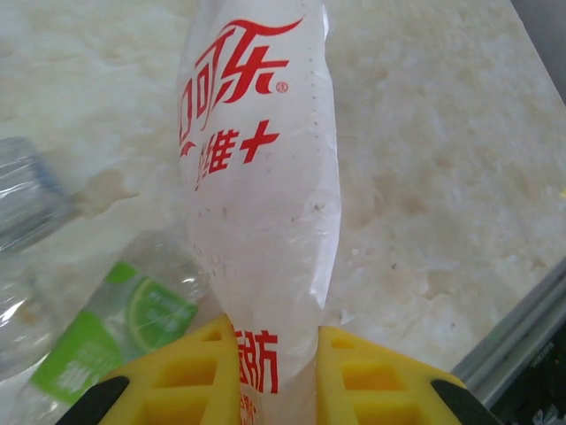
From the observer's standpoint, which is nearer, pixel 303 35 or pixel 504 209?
pixel 303 35

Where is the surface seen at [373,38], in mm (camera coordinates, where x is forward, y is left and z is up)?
(373, -104, 191)

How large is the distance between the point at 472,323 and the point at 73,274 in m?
0.36

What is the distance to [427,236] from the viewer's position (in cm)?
34.6

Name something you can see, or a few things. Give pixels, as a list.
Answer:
- crushed clear bottle [256, 177]

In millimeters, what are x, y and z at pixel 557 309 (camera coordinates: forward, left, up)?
(398, -324, -109)

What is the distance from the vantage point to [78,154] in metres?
0.24

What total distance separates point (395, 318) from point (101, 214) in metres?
0.26

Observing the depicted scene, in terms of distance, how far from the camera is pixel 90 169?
24.6 cm

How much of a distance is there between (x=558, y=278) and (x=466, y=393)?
18.36 inches

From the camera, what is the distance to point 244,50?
8.9 centimetres

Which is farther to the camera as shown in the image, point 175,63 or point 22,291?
point 175,63

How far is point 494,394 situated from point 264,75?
0.39m

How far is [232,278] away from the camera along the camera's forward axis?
0.08 metres

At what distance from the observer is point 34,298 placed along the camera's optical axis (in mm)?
219

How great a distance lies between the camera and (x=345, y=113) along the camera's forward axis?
0.34m

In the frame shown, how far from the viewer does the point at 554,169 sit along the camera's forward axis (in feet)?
1.46

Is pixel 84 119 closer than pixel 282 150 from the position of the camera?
No
